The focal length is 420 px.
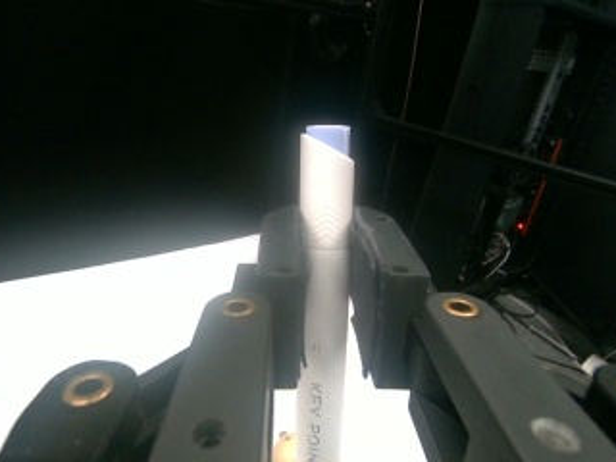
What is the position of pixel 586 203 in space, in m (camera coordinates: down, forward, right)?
(-0.101, 1.535, 0.999)

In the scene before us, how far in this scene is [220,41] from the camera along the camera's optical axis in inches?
36.02

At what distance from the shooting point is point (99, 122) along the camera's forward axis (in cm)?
77.6

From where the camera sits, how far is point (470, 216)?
1.50 meters

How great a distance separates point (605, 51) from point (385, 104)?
2.738 feet

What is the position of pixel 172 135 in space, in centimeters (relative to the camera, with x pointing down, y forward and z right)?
(-20.6, 88.9, -29.3)

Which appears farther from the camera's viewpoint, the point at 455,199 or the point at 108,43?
the point at 455,199

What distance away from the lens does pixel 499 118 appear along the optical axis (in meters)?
1.33

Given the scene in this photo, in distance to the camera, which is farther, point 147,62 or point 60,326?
point 147,62

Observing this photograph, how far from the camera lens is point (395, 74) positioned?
4.487ft

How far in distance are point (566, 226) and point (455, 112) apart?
71.8 centimetres

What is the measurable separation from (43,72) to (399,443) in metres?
0.78

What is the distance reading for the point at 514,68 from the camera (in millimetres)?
1277

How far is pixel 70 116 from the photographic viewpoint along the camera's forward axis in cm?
74.0

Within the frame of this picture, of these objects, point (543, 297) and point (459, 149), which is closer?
point (459, 149)

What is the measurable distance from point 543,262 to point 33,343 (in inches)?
72.26

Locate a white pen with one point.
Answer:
[326,289]

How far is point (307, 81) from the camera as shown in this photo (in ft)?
3.79
